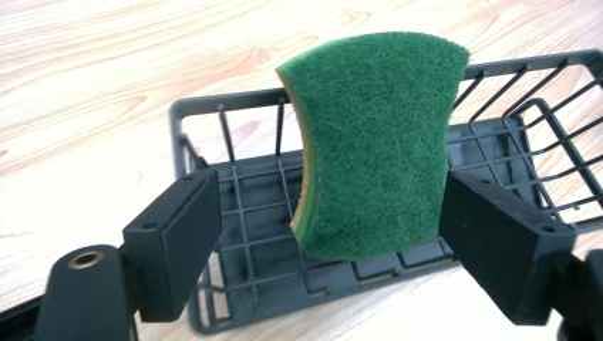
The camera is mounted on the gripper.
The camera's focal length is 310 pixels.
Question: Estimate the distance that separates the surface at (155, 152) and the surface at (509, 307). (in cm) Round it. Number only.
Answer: 23

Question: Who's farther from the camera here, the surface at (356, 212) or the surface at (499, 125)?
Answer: surface at (499, 125)

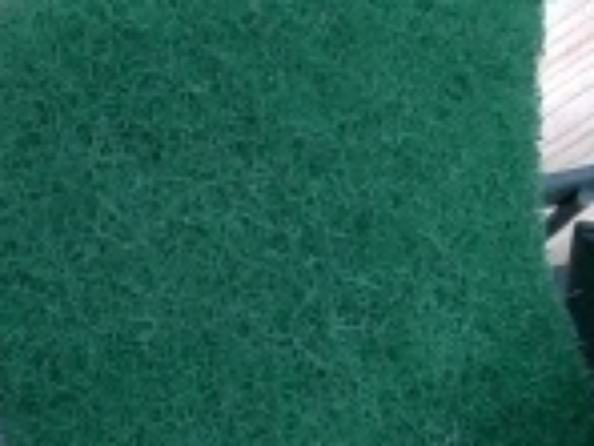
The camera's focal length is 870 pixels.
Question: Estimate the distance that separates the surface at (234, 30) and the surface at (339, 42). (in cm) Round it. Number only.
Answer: 1

